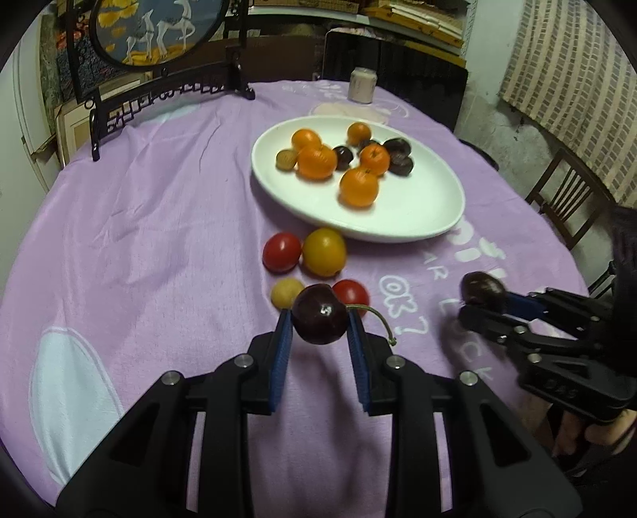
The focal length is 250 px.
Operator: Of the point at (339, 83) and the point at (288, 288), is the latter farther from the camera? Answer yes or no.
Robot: no
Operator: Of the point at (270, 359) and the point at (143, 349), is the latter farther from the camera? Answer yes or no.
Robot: yes
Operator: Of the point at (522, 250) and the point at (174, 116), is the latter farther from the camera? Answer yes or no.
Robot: yes
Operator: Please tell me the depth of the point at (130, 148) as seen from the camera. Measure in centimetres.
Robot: Roughly 30.1 centimeters.
